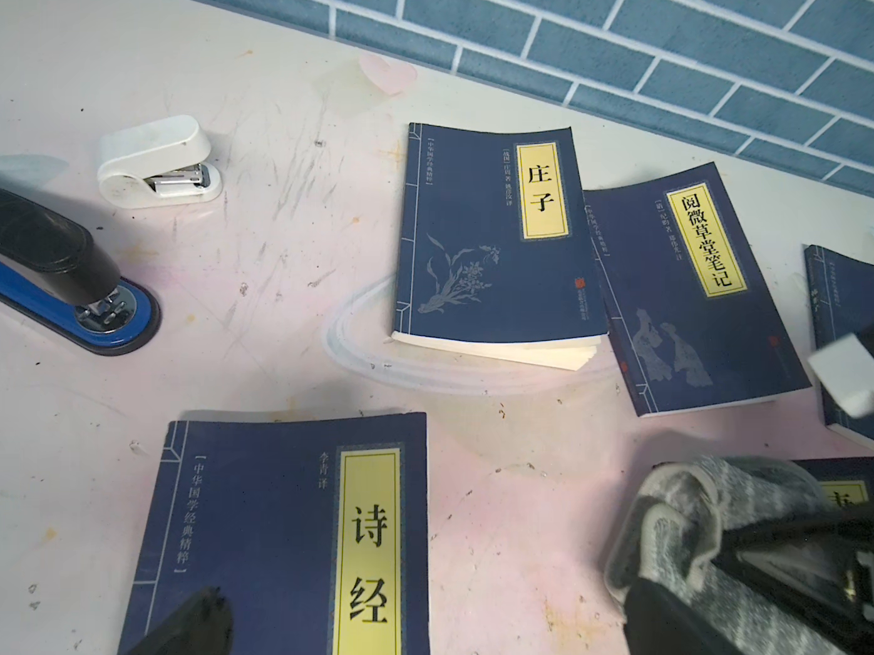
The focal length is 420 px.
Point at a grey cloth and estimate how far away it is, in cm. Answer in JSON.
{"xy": [697, 499], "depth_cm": 23.1}
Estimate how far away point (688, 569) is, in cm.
21.7
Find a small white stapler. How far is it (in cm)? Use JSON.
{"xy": [154, 171], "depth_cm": 24.6}
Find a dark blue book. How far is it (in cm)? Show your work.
Location: (288, 512)
Opposite edges: (138, 562), (426, 557)
Apparent size = √((426 - 138)² + (562 - 557)²) = 288 px
Physical size ≈ 12.7 cm
Depth = focal length × physical size / apparent size = 420 × 12.7 / 288 = 18.5 cm
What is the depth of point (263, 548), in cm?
19.0
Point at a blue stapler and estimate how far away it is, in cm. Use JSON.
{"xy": [25, 254], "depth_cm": 17.9}
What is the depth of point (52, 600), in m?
0.179
